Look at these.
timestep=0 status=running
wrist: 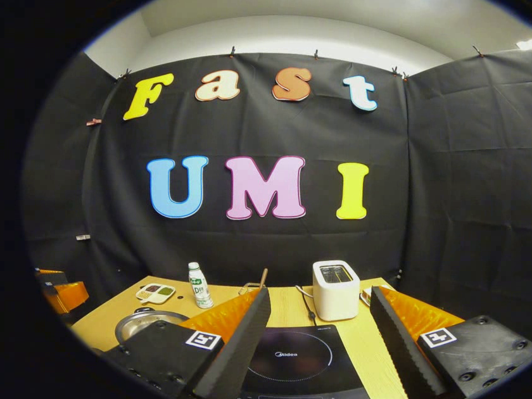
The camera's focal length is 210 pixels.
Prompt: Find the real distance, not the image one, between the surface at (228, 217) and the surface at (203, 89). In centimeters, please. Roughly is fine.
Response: Roughly 79 cm in a straight line.

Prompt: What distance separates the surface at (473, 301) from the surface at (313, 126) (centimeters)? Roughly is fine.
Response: Just about 136 cm.

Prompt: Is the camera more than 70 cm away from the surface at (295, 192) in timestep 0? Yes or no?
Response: Yes

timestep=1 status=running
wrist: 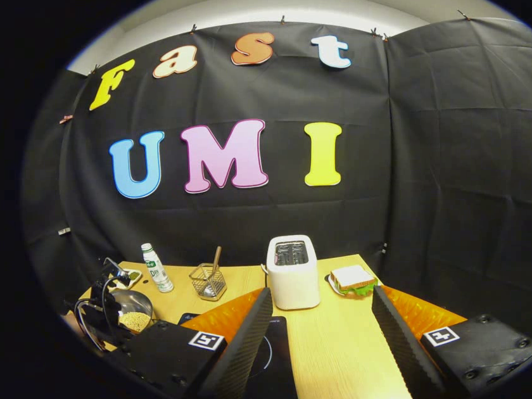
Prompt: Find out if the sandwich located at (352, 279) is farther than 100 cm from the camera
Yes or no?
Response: No

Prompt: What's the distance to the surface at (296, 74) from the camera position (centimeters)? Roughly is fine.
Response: Around 83 cm.

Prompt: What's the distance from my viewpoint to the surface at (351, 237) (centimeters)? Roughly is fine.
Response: The surface at (351, 237) sits about 95 cm away.

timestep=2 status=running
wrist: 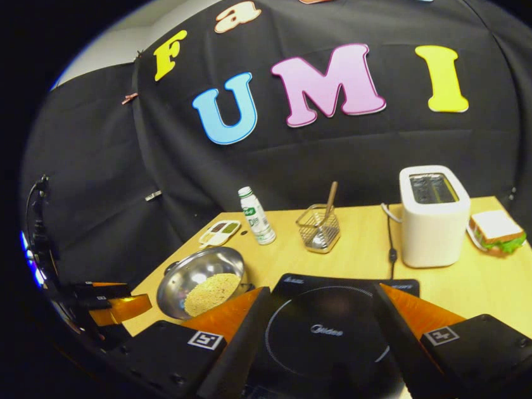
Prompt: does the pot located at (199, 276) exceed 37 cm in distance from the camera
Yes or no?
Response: Yes

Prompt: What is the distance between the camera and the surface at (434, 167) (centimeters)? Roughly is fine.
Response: 37 cm from the camera.

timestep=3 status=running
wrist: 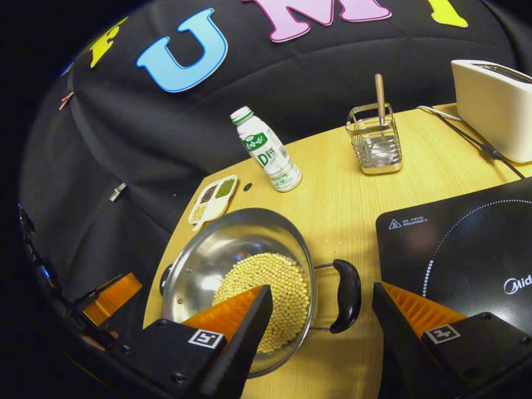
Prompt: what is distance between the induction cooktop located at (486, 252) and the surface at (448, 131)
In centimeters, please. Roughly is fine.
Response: 32 cm or so.

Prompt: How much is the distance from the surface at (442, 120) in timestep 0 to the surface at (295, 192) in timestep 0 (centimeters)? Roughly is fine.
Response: About 98 cm.

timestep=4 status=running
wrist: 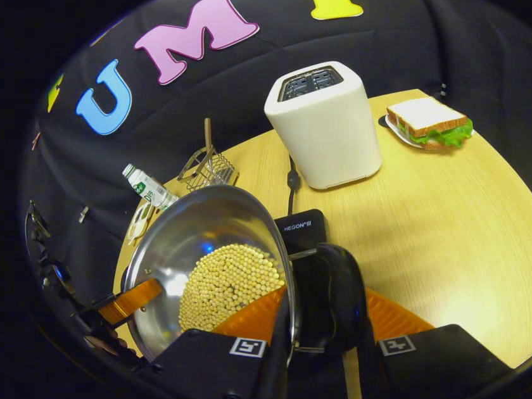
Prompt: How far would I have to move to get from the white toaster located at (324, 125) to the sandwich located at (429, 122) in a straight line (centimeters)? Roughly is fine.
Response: Roughly 17 cm in a straight line.

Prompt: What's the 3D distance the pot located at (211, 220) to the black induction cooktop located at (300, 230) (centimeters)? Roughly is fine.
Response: Approximately 11 cm.

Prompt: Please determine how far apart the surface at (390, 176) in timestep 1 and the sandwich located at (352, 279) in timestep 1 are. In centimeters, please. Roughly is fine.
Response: ~72 cm

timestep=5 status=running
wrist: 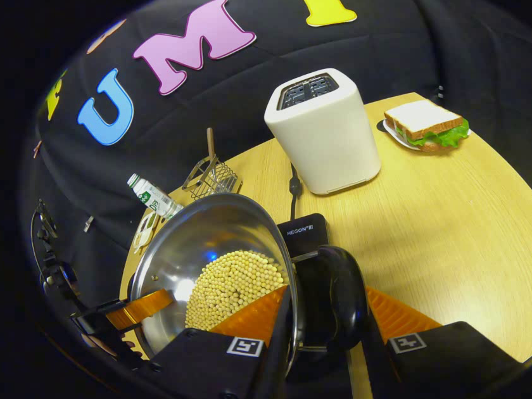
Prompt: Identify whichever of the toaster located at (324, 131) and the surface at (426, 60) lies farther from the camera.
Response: My answer is the surface at (426, 60).

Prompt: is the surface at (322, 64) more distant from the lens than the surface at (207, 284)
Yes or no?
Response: Yes

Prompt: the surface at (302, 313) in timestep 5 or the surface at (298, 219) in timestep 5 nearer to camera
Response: The surface at (302, 313) in timestep 5 is the nearer one.

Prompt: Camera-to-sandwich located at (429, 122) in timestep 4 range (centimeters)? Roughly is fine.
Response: 21 cm or so.

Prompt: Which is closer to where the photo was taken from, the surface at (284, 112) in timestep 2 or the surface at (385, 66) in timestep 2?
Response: That would be the surface at (385, 66) in timestep 2.

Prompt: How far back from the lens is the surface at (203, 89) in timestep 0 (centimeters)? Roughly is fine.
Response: It's roughly 93 cm from the lens.

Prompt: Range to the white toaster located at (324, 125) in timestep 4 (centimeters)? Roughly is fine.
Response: About 21 cm from the camera.

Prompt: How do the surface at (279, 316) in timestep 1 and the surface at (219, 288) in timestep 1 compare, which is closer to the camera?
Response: The surface at (279, 316) in timestep 1 sits closer.

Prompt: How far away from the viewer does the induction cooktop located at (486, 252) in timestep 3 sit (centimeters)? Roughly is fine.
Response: The depth is 9 cm.

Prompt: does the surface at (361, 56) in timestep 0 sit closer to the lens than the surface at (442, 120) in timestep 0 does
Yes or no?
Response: No

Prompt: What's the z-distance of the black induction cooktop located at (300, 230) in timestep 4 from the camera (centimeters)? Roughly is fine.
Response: 22 cm.

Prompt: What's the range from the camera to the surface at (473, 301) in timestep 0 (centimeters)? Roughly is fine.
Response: Estimated at 46 cm.

